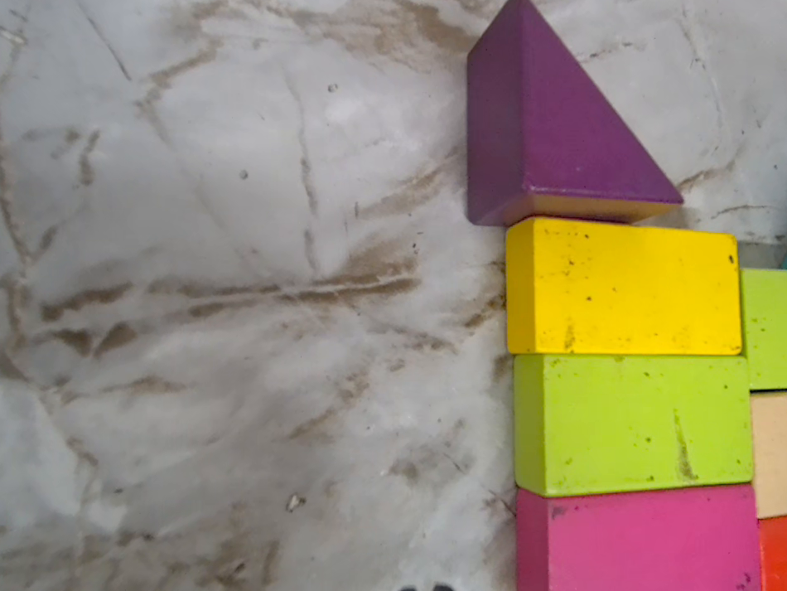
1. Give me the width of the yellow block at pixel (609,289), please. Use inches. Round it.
1 in
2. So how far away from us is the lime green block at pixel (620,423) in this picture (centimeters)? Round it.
13 cm
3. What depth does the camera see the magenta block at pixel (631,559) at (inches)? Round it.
5 in
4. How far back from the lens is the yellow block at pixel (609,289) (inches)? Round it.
5 in
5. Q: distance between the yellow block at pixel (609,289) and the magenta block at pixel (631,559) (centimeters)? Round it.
6 cm
